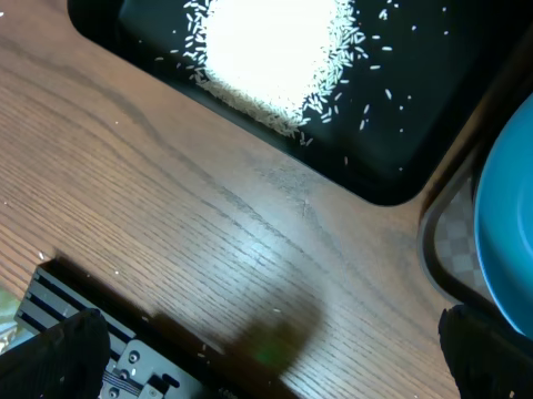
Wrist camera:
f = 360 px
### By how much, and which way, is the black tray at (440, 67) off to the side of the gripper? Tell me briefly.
For the black tray at (440, 67): 11.3cm to the right.

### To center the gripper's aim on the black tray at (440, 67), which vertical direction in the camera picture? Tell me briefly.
Up.

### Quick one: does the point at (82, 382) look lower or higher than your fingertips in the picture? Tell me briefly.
In the picture, the point at (82, 382) appears lower than the fingertips.

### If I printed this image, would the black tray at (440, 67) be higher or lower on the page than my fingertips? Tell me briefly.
The black tray at (440, 67) is higher in the image.

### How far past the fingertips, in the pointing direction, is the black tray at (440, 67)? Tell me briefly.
Something like 18.5cm.

